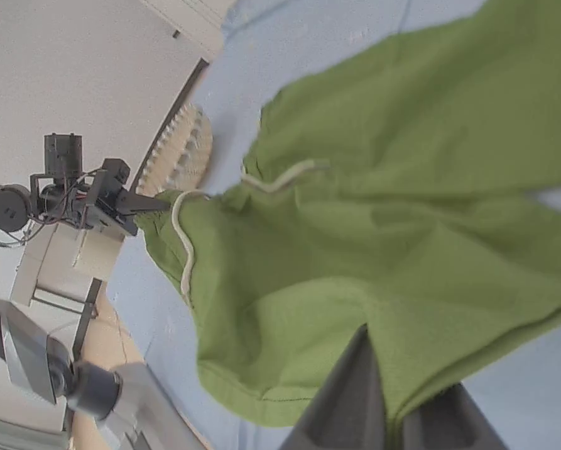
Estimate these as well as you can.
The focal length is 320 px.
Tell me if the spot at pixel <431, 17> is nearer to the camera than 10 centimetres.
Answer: No.
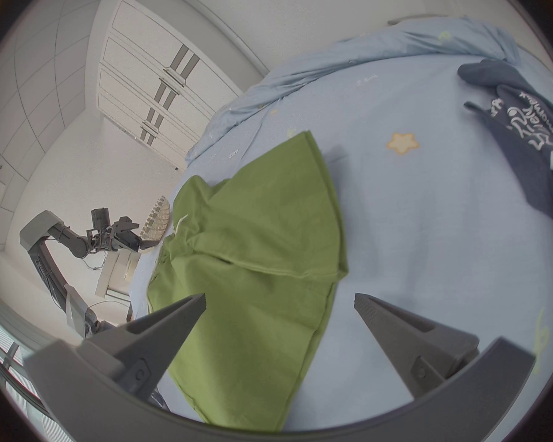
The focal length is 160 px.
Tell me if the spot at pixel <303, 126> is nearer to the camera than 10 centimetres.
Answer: No.
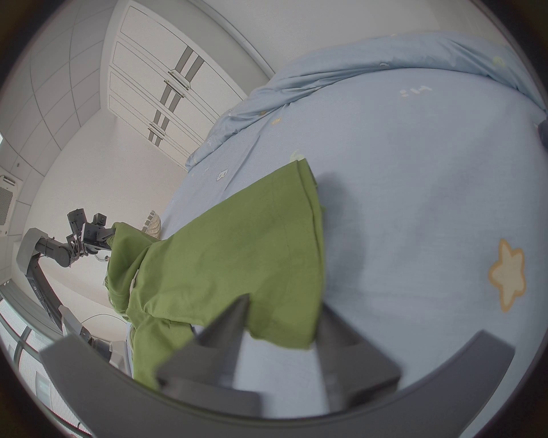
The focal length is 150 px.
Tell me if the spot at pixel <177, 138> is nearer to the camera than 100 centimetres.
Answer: No.
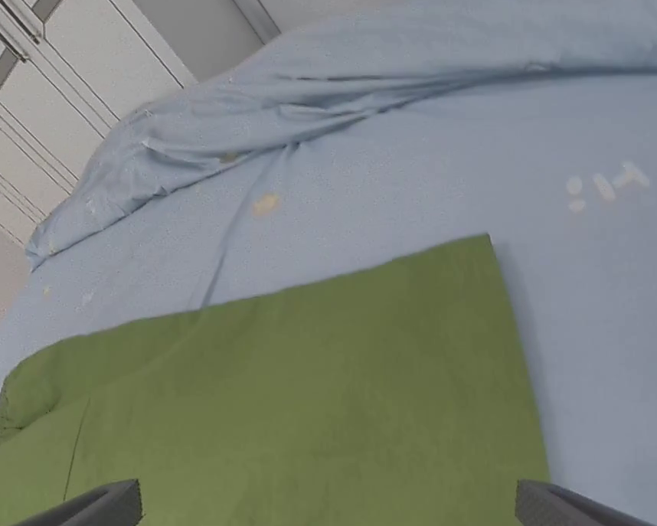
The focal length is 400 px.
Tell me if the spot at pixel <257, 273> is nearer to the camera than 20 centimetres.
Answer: No.
